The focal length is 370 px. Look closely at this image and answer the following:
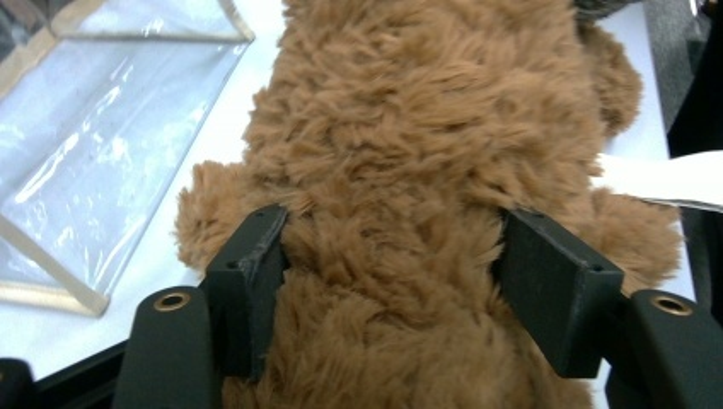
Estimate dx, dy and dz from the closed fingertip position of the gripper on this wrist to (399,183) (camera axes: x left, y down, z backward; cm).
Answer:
(0.0, -1.3, 1.8)

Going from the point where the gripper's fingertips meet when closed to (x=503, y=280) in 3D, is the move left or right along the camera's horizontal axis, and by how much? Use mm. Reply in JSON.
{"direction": "right", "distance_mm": 26}

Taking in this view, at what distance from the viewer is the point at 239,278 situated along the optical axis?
0.229 feet

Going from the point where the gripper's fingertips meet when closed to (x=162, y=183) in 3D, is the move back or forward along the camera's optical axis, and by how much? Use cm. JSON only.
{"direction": "forward", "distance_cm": 13.7}

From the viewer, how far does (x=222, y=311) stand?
7.0 cm

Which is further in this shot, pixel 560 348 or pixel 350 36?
pixel 350 36

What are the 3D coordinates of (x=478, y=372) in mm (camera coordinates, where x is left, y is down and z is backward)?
(-26, 38, -83)

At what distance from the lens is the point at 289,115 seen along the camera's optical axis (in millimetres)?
112

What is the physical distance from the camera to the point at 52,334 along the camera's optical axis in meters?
0.20

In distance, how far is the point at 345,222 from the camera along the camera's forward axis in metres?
0.10

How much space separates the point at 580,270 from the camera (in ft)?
0.22

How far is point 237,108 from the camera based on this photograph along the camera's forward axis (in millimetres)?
281

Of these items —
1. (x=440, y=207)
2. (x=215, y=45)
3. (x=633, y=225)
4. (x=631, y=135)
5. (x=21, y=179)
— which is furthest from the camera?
(x=215, y=45)

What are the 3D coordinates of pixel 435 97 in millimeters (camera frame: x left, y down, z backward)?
(-20, -28, -98)

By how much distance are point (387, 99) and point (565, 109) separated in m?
0.05

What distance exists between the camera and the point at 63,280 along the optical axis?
0.598ft

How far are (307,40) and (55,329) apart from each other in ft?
0.70

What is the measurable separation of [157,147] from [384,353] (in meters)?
0.25

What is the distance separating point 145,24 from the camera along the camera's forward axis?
0.35m

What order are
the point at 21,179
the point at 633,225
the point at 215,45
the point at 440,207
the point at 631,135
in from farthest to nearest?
the point at 215,45
the point at 21,179
the point at 631,135
the point at 633,225
the point at 440,207

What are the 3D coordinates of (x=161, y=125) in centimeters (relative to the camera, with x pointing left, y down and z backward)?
(15.2, -6.0, -27.9)

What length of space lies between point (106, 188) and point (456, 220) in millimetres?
255

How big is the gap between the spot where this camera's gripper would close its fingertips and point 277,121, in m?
0.05

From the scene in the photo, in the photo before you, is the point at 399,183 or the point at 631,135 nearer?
the point at 399,183

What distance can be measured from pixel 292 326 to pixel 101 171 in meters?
0.25

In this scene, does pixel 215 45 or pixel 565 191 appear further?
pixel 215 45

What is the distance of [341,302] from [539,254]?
0.05 m
